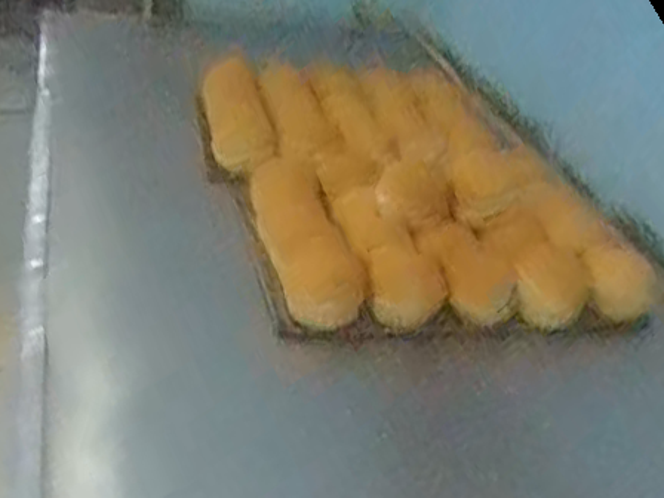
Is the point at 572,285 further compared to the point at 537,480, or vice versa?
the point at 572,285

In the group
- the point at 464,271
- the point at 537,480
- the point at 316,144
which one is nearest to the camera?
the point at 537,480

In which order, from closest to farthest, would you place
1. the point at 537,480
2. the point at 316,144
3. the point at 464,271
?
the point at 537,480, the point at 464,271, the point at 316,144

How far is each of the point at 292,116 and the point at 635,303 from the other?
56.4 centimetres

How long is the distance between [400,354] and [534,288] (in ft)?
0.643

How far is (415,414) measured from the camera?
1.017 metres

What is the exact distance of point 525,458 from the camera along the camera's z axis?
101.0 centimetres

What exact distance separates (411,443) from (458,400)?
0.073 m

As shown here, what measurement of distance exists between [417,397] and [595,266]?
29.7 cm

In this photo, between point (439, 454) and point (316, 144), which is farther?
point (316, 144)

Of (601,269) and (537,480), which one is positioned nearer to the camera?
(537,480)

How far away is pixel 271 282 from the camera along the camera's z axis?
1083 millimetres

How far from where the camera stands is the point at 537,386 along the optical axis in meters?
1.062

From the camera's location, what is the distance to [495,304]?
3.606 feet

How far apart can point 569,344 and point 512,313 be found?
0.245ft

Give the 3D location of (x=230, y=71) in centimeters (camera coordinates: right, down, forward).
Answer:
(-16.5, -28.8, 153.2)

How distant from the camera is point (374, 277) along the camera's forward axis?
107.6cm

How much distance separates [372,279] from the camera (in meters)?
1.074

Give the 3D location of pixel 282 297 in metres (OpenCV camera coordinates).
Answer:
(-0.056, 0.054, 1.060)

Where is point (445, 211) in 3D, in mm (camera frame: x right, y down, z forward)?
(141, -47, 1186)

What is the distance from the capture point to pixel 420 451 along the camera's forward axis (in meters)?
1.002

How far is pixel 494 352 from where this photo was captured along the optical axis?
1074mm

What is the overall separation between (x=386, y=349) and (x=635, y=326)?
0.304m
